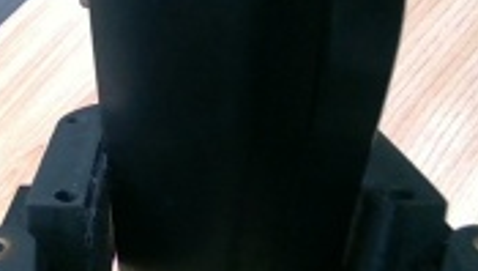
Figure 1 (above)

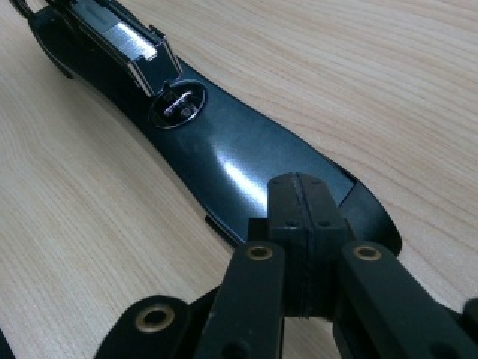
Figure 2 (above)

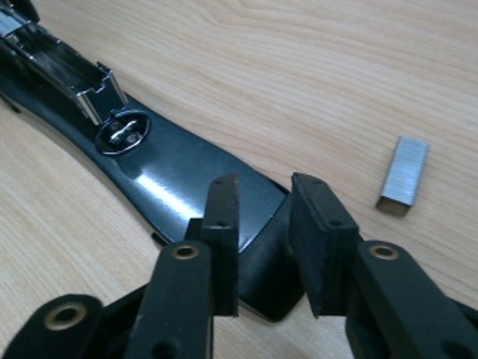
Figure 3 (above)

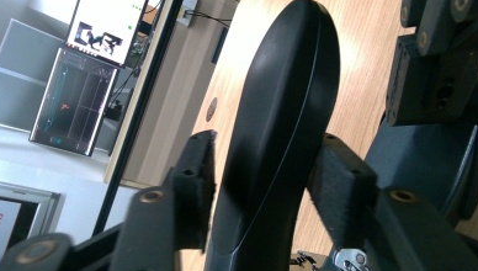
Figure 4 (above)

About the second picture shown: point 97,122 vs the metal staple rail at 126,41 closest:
the metal staple rail at 126,41
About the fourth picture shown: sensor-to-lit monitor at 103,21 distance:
1.691 meters
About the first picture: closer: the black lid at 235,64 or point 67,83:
the black lid at 235,64
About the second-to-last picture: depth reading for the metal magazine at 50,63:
0.149 meters
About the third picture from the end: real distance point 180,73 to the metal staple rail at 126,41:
0.023 meters
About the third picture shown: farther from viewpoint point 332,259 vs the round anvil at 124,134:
the round anvil at 124,134
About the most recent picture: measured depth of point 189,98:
1.578 meters
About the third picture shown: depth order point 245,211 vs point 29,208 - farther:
point 29,208
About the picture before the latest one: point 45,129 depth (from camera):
0.187 meters
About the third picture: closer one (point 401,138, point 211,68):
point 401,138
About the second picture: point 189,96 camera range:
0.148 meters
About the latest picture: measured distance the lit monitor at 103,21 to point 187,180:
1.976 meters
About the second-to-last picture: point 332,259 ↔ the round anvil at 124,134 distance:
0.119 meters
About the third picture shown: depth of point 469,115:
0.162 meters
